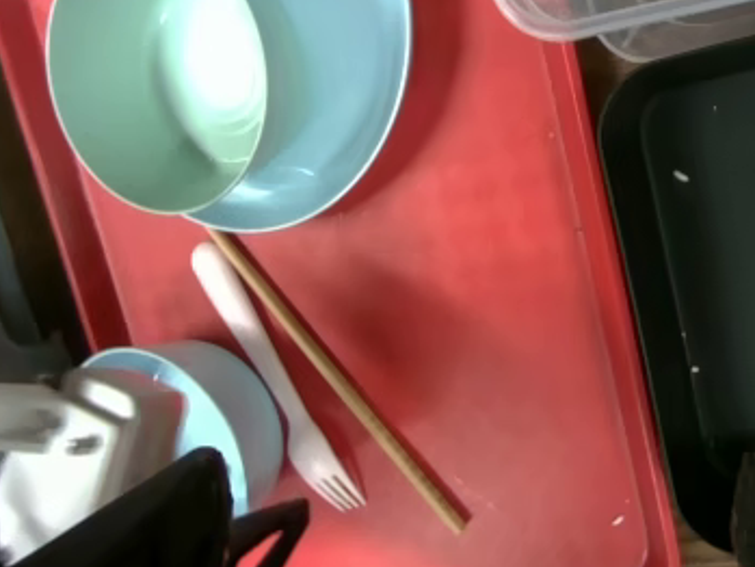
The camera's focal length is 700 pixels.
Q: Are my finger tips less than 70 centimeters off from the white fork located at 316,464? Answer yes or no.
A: yes
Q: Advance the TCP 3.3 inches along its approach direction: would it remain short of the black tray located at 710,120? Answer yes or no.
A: yes
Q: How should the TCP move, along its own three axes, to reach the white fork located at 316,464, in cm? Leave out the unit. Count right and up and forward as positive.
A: -8.5, -18.7, 20.2
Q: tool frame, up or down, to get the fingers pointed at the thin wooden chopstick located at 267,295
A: down
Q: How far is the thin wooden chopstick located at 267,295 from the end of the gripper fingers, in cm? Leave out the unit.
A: 27.7
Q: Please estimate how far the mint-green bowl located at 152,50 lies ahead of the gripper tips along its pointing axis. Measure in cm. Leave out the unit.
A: 27.3
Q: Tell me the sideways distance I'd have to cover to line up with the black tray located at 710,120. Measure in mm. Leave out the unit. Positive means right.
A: 87
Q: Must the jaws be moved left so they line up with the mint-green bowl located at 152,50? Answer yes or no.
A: yes
